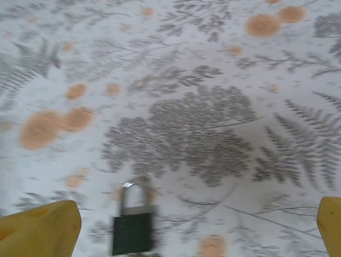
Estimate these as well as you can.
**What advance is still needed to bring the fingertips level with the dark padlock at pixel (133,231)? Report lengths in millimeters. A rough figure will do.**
64 millimeters

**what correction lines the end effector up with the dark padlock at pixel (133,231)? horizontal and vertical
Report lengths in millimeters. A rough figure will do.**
50 millimeters left, 88 millimeters down

